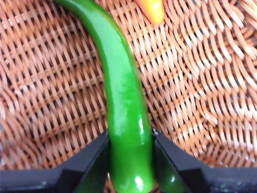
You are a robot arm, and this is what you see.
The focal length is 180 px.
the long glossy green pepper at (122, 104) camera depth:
4.4 in.
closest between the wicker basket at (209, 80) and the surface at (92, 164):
The surface at (92, 164).
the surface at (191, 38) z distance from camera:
5.7 in.
